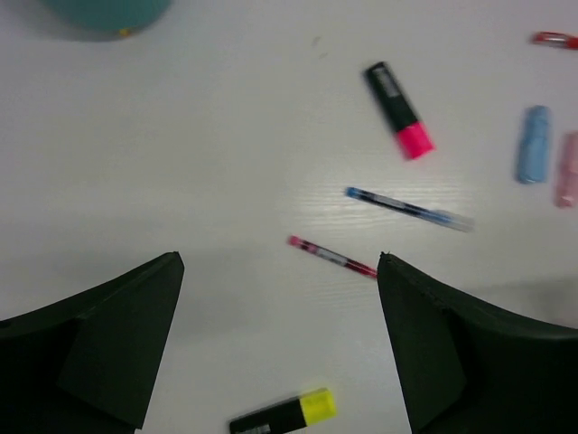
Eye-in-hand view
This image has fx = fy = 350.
est. distance the spot at pixel column 279, row 120 to the spot at pixel column 305, row 363 (mm)	246
dist the spot at pixel column 28, row 344 to the spot at pixel column 90, row 71 (mm)	350
depth at the spot at pixel column 28, row 344 (mm)	64
